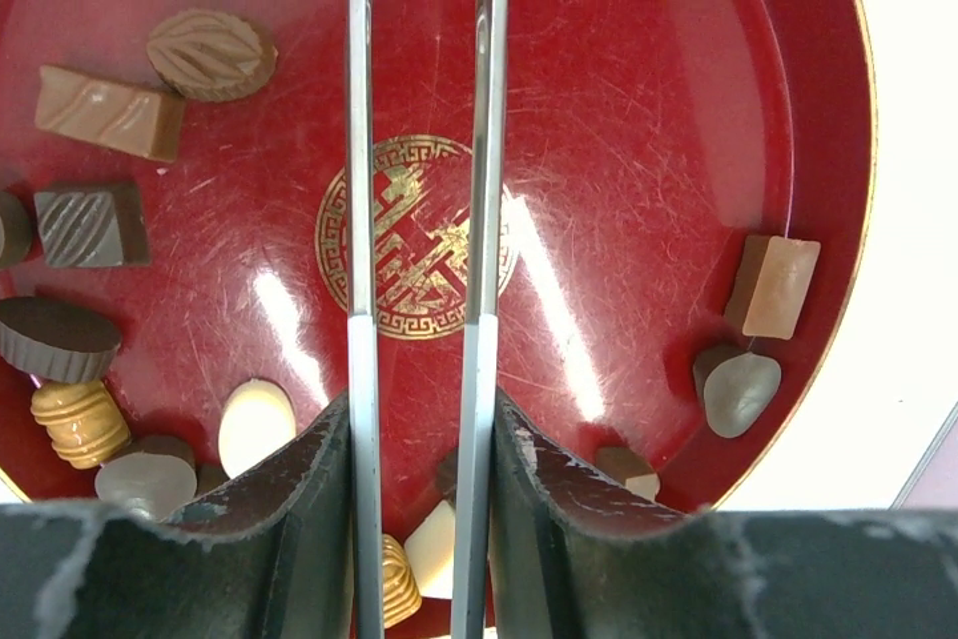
In a depth map where nearer surfaces are rendered brighter, which of the chocolate near (121, 116) or the metal tweezers near (482, 325) would appear brighter?
[A] the chocolate
[B] the metal tweezers
B
If the gripper traveled in a straight line from the camera to each object, which trip would be longer, the metal tweezers near (482, 325) or the chocolate near (121, 116)?
[A] the chocolate
[B] the metal tweezers
A
Quick one: tapping the metal tweezers near (482, 325) to move it nearer the chocolate near (121, 116). right or left side, as seen in the image?
[A] right
[B] left
A
To carry the chocolate near (121, 116) over to the metal tweezers near (482, 325), should the arm head toward the right side of the frame?
[A] no
[B] yes
B
If the red plate near (689, 105) must end up exactly halfway across the photo, which way does it travel, left or right?
[A] right
[B] left
B
